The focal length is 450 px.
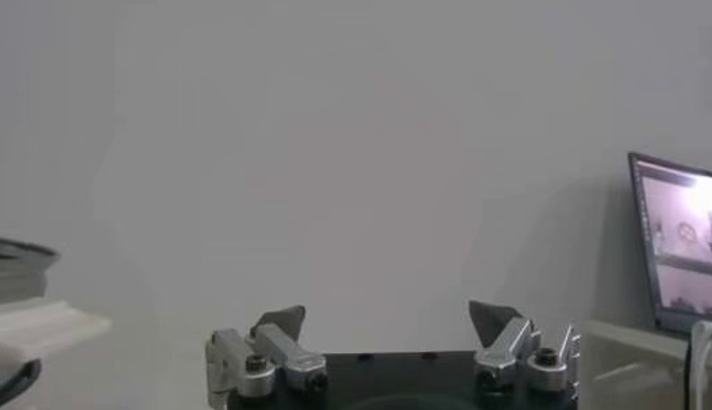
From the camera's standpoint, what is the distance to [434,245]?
62.4 cm

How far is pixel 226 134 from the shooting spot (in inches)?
22.75

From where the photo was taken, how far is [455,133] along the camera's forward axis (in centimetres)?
64.3

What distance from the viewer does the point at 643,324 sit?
2.206 feet

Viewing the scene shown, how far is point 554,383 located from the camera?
14.5 centimetres

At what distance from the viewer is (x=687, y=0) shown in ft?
2.442

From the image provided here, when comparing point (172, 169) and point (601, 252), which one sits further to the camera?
point (601, 252)

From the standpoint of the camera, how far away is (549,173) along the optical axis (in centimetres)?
67.0

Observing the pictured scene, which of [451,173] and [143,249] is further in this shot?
[451,173]

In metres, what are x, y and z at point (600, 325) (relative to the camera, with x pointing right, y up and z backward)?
(0.354, -0.174, -0.619)

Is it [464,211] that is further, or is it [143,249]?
[464,211]

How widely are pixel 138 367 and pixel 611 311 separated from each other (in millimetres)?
672

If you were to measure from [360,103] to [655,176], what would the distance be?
0.474 metres

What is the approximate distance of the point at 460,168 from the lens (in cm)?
64.1

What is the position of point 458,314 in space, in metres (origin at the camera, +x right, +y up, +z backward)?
(0.146, -0.155, -0.621)

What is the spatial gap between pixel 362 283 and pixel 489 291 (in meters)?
0.189

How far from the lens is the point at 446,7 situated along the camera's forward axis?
0.649m

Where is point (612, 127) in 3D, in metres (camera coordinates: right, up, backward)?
(0.415, 0.124, -0.700)

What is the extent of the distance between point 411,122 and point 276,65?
0.197 meters

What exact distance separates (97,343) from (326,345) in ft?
0.892

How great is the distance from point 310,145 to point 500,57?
1.051 ft
